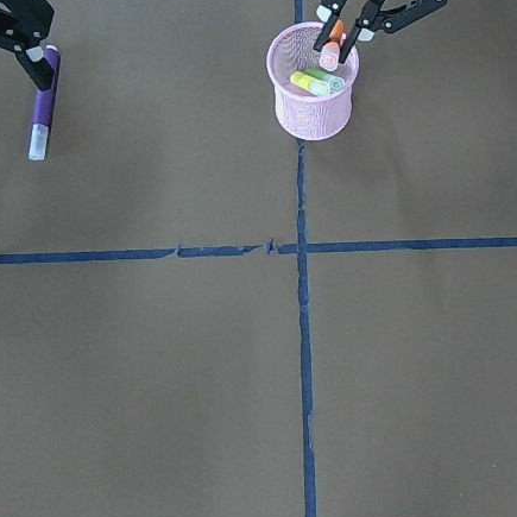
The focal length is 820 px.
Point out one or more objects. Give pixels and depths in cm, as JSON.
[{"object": "yellow highlighter pen", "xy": [320, 88], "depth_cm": 79.2}]
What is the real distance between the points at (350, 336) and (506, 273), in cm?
17.3
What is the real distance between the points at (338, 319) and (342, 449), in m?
0.122
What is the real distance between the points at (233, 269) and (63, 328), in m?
0.171
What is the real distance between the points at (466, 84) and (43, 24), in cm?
49.4
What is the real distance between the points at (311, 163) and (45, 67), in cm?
34.1
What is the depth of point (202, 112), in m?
0.892
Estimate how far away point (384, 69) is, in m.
0.923
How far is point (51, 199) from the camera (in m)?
0.846
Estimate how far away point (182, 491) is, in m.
0.739
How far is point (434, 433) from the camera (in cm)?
76.6
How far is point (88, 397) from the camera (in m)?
0.769
